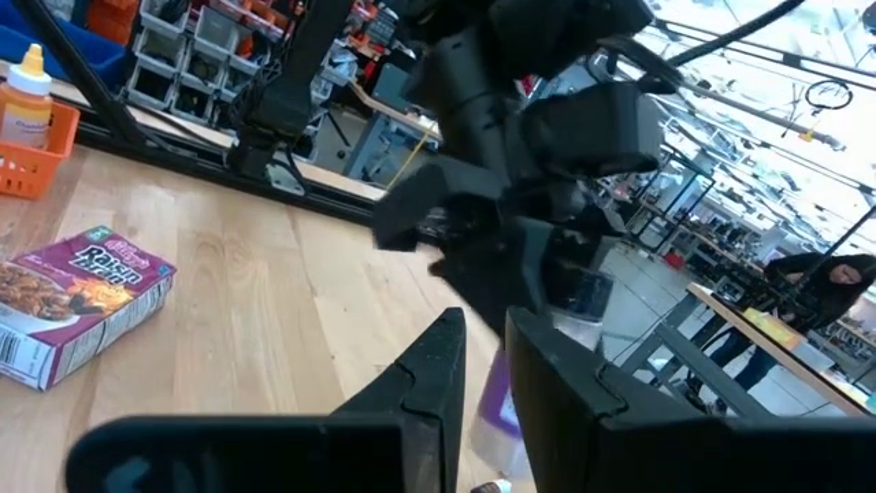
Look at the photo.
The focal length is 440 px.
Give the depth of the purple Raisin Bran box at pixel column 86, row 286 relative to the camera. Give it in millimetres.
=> That's 306 mm.
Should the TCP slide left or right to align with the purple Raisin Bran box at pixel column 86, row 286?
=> I'd say left.
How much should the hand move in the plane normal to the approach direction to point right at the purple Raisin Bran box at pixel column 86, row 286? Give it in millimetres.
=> Go 258 mm to the left and 77 mm down.
